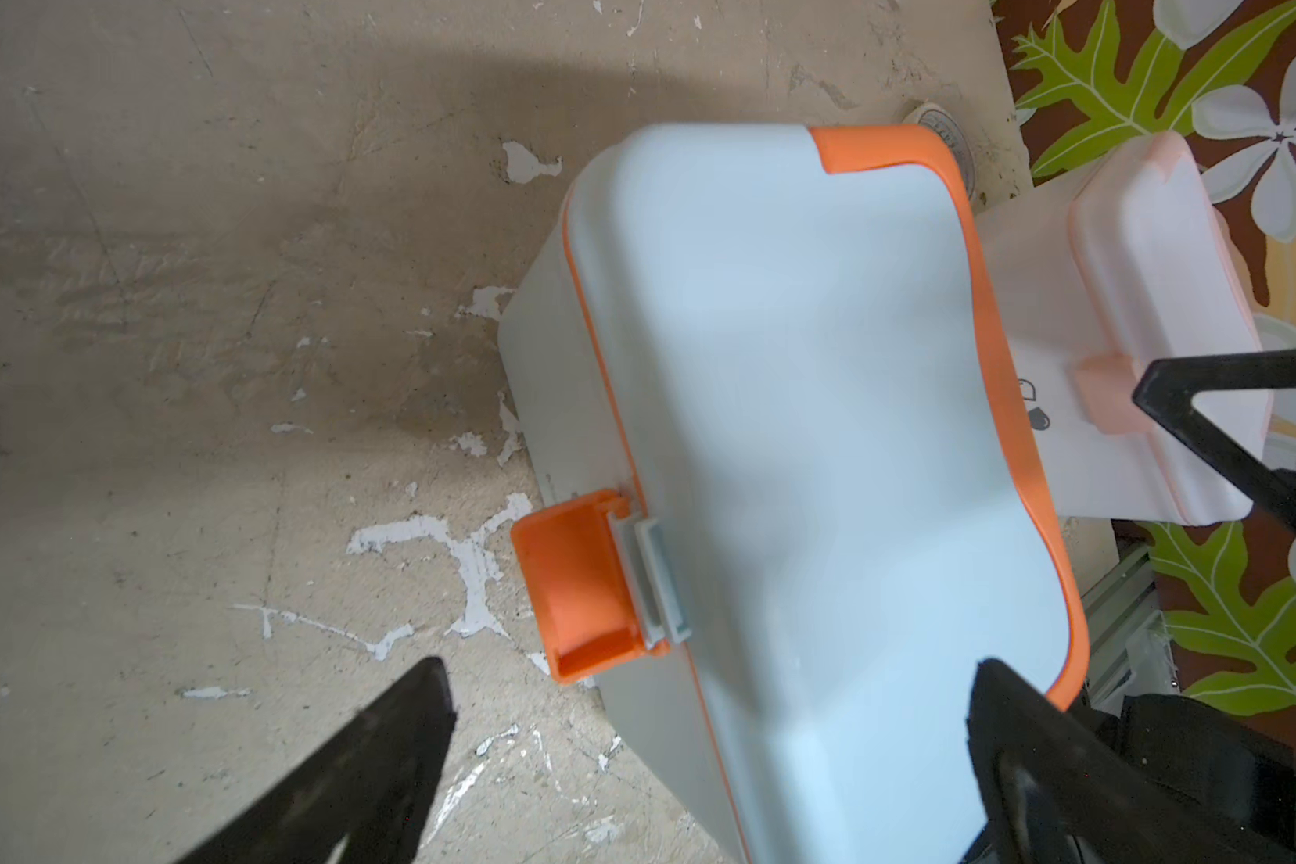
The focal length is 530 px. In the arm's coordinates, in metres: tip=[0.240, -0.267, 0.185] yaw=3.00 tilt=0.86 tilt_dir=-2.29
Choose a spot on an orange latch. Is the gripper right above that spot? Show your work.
Orange latch: at (565, 538)
Where the gripper would land: (592, 632)
Gap right in the image ≈ -0.008 m
Gap up in the image ≈ 0.024 m
Image right, in the arm's axes = (cos(yaw), sin(yaw)) = (cos(3.00), sin(3.00)) = (-0.990, 0.141)
Image up, in the arm's axes = (-sin(yaw), cos(yaw)) = (-0.141, -0.990)
Move = gap right × image right + gap up × image up = -0.008 × (-0.990, 0.141) + 0.024 × (-0.141, -0.990) = (0.005, -0.025) m
Goal = tip + move = (0.240, -0.267) + (0.005, -0.025) = (0.245, -0.292) m
Length of the move = √(0.005² + (-0.025)²) = 0.025 m
Lined up (within 0.02 m)? 0.025 ≥ 0.02, so no
